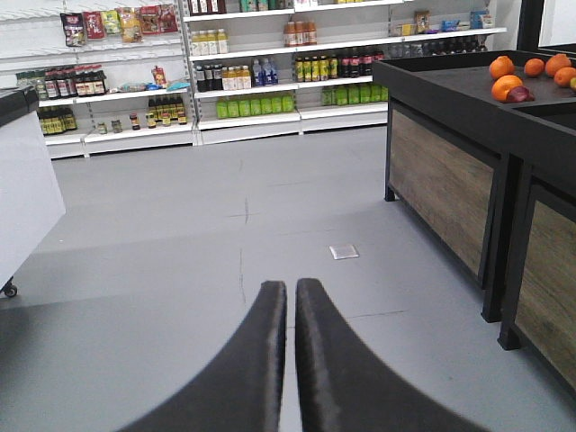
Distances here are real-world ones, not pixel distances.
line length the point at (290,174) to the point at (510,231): 1.9 metres.
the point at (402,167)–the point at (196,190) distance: 1.4 metres.
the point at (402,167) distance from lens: 2.2 metres.
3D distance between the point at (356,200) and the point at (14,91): 1.7 metres.
